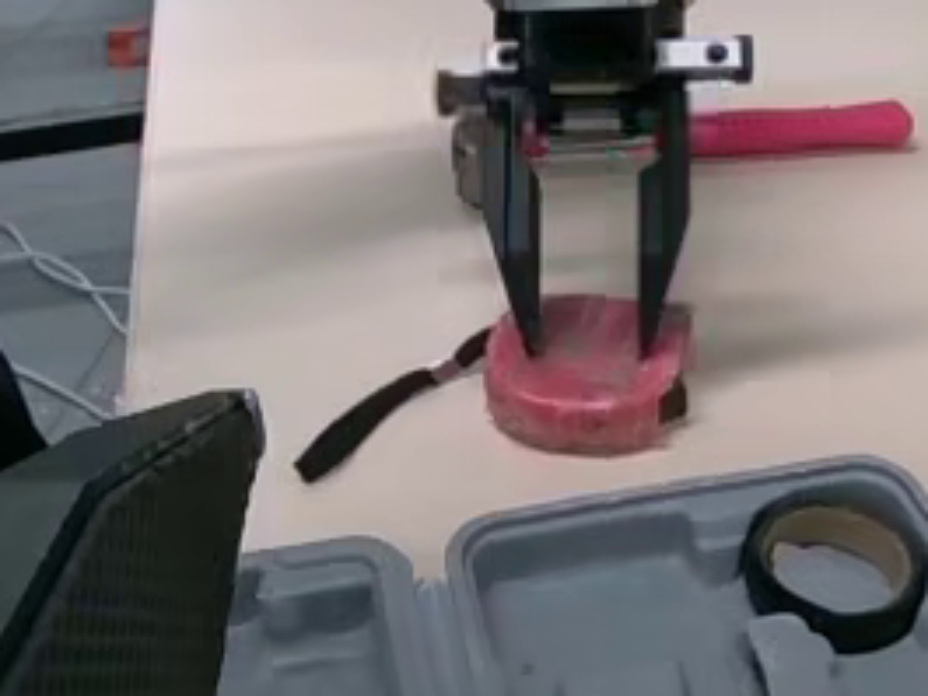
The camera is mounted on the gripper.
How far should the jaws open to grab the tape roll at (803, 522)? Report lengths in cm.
4.3 cm

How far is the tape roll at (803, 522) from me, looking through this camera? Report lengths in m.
0.329 m

